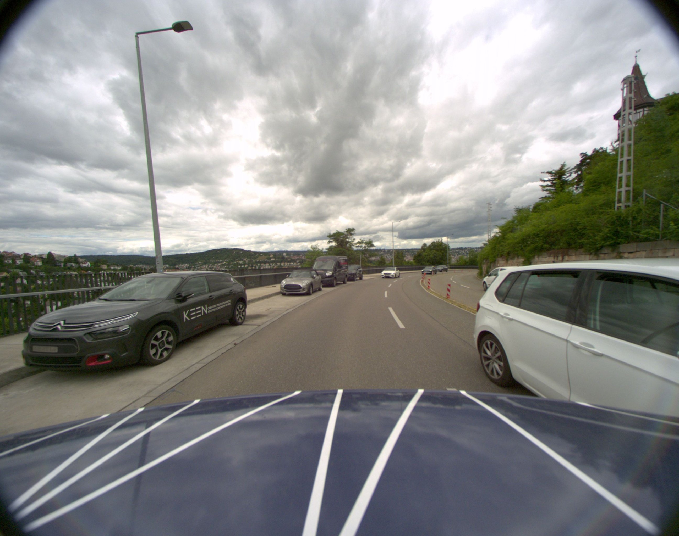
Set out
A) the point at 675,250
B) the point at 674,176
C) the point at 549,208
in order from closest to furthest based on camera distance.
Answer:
the point at 675,250, the point at 674,176, the point at 549,208

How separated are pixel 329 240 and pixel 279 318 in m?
39.4

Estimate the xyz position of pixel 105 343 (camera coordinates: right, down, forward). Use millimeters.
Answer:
(-3213, 992, 3253)

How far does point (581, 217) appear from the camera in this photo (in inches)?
458

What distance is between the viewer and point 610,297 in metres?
2.33

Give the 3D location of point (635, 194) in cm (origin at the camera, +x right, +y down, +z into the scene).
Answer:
(1255, -327, 1017)

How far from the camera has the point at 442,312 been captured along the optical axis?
8.69 metres

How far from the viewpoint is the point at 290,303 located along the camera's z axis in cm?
1108

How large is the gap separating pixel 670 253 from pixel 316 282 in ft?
46.4

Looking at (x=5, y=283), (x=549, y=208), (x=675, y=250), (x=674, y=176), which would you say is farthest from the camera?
(x=549, y=208)

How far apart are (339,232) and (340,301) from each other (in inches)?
1402

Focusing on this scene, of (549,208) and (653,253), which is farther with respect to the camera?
(549,208)

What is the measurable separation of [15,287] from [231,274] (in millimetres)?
8347

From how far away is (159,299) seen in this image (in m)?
5.47

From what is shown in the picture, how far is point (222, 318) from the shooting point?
5.70 meters

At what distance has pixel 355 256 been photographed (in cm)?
4358

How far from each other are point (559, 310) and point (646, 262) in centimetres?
1147

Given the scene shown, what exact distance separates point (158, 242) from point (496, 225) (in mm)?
25482

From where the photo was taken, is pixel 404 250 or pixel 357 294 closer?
pixel 357 294

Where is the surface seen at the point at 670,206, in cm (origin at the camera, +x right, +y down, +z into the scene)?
(1223, -237, 885)

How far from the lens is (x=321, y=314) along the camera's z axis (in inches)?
334

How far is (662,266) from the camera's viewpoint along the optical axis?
8.35 m

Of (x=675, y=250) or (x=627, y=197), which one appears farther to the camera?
(x=627, y=197)
